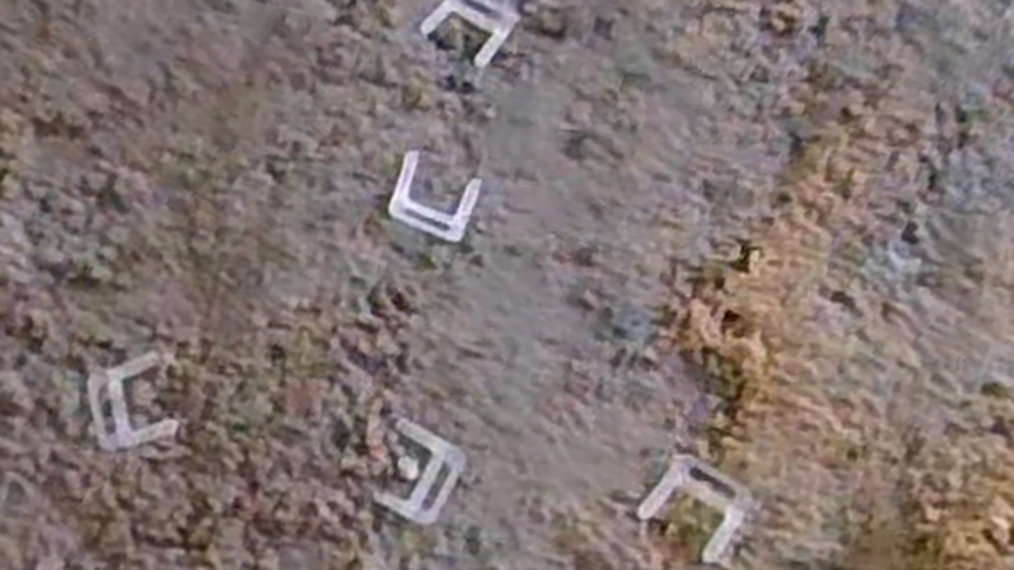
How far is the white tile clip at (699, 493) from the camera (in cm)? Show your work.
Opposite edges: (652, 486), (740, 542)
Physical size ≈ 3.6 cm
Size in pixels = √((740 − 652)² + (542 − 486)²) = 104 px
Focal length ≈ 1350 px
Distance = focal length × physical size / size in pixels = 1350 × 3.6 / 104 = 46.7 cm
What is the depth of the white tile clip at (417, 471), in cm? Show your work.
Opposite edges: (436, 434), (395, 516)
Physical size ≈ 3.3 cm
Size in pixels = √((436 − 395)² + (516 − 434)²) = 92 px
Distance = focal length × physical size / size in pixels = 1350 × 3.3 / 92 = 48.4 cm
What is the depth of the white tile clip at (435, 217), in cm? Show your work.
Opposite edges: (393, 184), (473, 217)
Physical size ≈ 3.3 cm
Size in pixels = √((473 − 393)² + (217 − 184)²) = 87 px
Distance = focal length × physical size / size in pixels = 1350 × 3.3 / 87 = 51.2 cm
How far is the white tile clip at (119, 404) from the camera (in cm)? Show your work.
Opposite edges: (133, 356), (133, 450)
Physical size ≈ 3.4 cm
Size in pixels = 450 − 356 = 94 px
Distance = focal length × physical size / size in pixels = 1350 × 3.4 / 94 = 48.8 cm
